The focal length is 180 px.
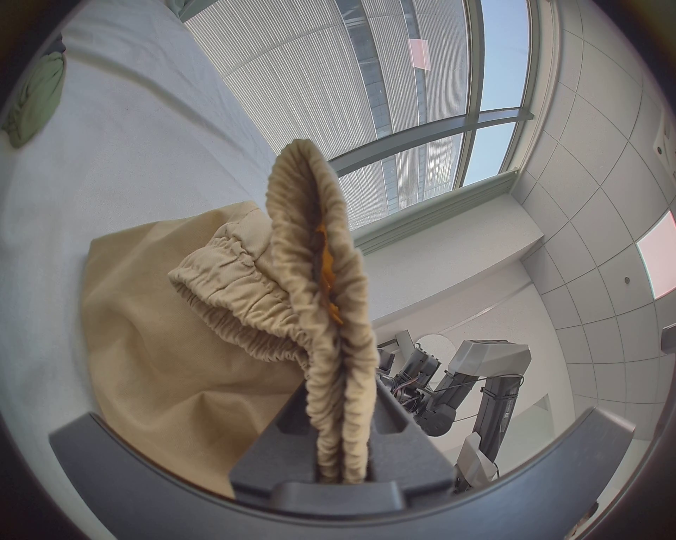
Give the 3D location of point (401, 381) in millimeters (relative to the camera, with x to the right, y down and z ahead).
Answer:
(115, 198, 281)

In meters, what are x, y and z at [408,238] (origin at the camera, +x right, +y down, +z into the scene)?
(0.835, -0.380, 2.041)

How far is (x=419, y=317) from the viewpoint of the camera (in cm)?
233.3

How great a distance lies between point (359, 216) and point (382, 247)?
499mm

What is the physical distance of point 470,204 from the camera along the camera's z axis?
1.92m

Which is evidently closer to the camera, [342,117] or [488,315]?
[342,117]

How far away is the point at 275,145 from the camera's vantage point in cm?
103.3

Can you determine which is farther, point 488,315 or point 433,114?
point 488,315

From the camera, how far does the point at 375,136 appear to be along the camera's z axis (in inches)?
45.58

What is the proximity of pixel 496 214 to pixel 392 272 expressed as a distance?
1.72 metres

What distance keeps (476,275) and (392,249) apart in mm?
1102

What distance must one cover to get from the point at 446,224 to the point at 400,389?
89.55 inches

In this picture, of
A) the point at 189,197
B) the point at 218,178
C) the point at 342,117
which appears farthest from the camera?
the point at 342,117

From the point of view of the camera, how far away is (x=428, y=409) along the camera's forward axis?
25.0 cm

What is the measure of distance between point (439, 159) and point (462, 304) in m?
1.96

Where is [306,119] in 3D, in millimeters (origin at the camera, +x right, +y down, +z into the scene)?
(-199, -959, 940)

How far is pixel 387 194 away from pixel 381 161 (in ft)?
1.25

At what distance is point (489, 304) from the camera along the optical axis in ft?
7.21

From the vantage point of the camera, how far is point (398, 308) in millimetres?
1879

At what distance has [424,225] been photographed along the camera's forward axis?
196.0cm

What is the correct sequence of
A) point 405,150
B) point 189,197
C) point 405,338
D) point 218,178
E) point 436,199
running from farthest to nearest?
point 405,338
point 436,199
point 405,150
point 218,178
point 189,197

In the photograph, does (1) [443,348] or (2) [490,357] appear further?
(1) [443,348]

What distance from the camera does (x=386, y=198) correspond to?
5.450ft
